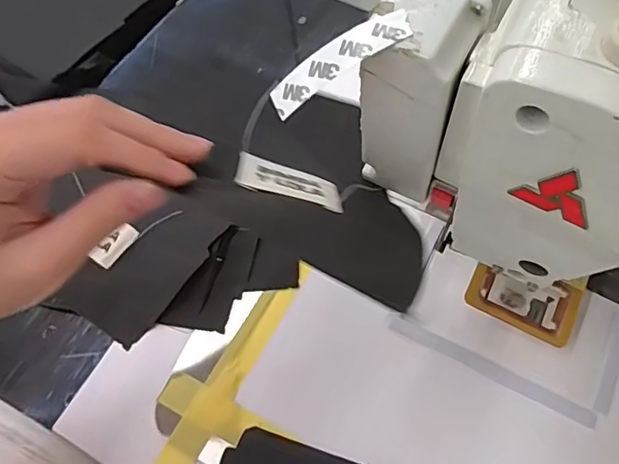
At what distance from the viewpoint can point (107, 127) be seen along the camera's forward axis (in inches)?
8.33

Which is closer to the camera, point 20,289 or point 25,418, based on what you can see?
point 20,289

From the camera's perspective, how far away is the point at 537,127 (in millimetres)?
202

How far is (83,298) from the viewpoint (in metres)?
0.43

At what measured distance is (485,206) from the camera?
273 mm

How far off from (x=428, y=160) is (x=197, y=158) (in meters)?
0.12

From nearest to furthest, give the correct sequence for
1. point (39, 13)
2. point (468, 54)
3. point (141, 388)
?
point (468, 54) → point (141, 388) → point (39, 13)

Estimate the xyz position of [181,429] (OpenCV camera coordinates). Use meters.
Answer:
(-0.084, 0.133, 0.399)

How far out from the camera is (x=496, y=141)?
0.22 metres

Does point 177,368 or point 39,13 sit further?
point 39,13

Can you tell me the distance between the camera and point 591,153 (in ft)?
0.65

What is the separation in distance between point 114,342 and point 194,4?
344 mm

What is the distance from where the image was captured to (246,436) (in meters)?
0.39

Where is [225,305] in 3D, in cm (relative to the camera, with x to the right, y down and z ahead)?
(-6.0, 5.4, 43.1)

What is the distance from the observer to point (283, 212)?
439 millimetres

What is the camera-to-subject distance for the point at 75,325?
0.43 metres

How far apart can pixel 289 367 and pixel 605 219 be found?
25.1 centimetres

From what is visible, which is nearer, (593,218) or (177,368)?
(593,218)

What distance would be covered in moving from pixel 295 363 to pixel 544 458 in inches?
7.36

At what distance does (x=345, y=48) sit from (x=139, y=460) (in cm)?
31.6

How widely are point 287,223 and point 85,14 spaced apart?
36.1 cm

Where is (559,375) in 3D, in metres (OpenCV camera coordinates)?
(0.189, 0.107, 0.390)

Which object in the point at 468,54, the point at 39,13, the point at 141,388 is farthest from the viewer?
the point at 39,13
